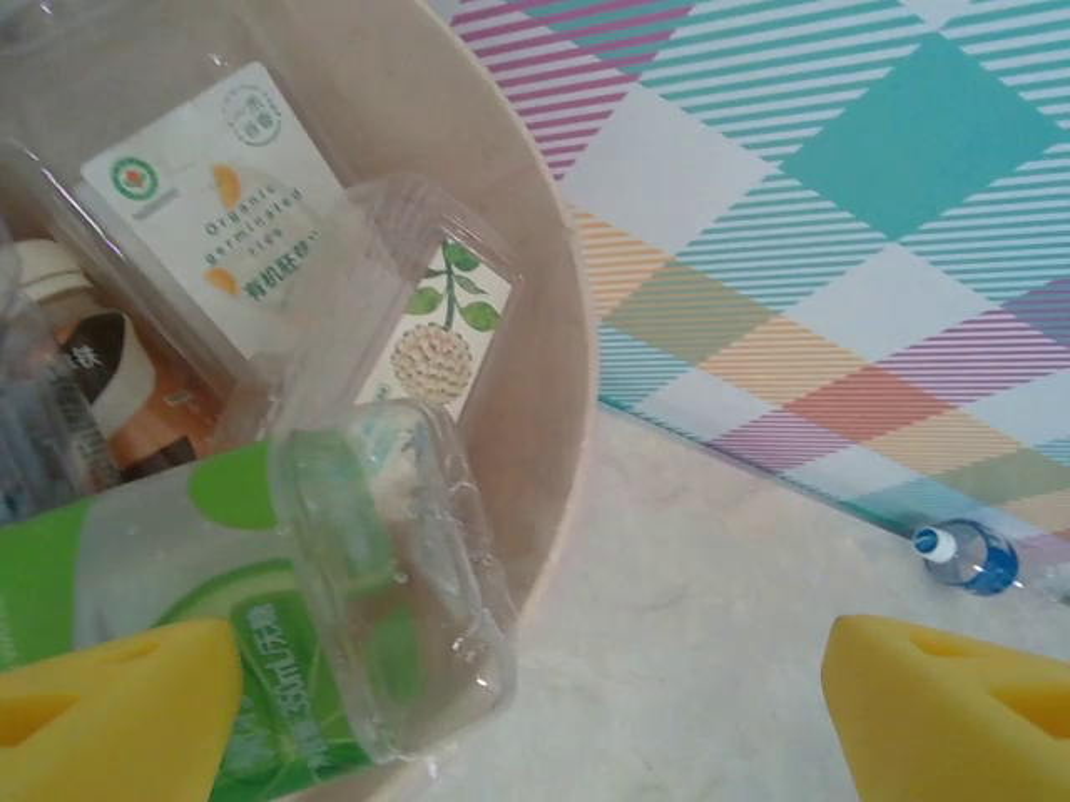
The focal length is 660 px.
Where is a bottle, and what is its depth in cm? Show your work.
Pixel: (963, 552)
Endpoints: (915, 537), (1018, 573)
Size in pixels = sqrt((1018 - 915)**2 + (573 - 537)**2) = 109 px
Actual size ~ 9.7 cm
Depth = focal length * actual size / size in pixels = 660 * 9.7 / 109 = 58.7 cm
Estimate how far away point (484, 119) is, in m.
0.206
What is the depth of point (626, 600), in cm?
50.0
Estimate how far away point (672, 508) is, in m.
0.551
